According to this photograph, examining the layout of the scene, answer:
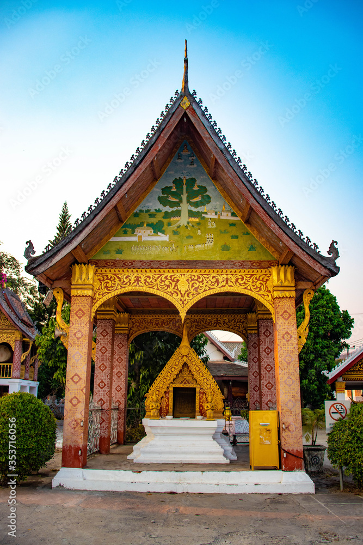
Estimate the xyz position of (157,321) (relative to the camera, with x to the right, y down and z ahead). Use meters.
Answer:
(-0.72, 1.46, 12.28)

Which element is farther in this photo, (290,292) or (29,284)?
(29,284)

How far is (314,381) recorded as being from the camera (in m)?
24.1

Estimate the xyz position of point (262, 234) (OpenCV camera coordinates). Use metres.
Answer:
(1.63, -0.78, 8.30)

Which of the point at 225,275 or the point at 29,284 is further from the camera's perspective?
the point at 29,284

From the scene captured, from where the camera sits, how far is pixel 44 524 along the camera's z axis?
5.20 meters

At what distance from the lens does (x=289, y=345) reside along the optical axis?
25.7 ft

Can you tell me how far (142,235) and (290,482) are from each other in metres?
5.35

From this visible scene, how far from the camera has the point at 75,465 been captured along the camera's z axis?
736 cm

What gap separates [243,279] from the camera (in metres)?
8.29

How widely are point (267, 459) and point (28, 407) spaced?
443cm

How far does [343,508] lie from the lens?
244 inches

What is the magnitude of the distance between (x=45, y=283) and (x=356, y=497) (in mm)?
6780

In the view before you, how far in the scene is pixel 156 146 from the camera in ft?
25.5

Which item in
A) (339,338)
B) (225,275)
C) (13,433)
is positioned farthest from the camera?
(339,338)

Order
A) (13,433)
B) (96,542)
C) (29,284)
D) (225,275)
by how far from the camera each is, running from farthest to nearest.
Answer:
1. (29,284)
2. (225,275)
3. (13,433)
4. (96,542)

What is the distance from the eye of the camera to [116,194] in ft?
25.1

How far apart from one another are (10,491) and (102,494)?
58.7 inches

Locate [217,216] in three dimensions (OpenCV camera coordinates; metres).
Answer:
(0.75, -1.18, 8.60)

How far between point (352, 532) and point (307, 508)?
108 centimetres

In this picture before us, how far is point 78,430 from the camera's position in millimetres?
7504

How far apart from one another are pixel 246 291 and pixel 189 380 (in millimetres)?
3118

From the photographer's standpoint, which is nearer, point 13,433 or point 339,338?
point 13,433
